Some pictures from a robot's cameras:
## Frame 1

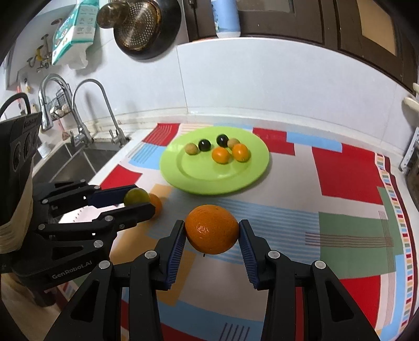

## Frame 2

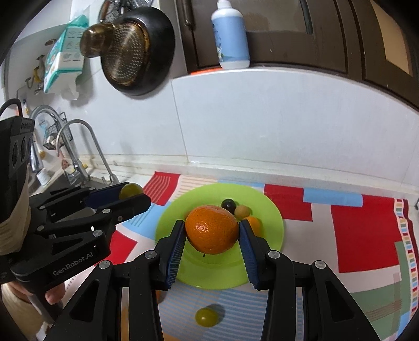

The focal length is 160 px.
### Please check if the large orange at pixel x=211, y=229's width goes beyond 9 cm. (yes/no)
No

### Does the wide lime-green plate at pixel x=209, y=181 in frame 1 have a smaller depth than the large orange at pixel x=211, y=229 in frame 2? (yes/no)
No

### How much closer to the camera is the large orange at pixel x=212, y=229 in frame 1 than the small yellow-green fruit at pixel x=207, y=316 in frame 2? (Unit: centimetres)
3.8 cm

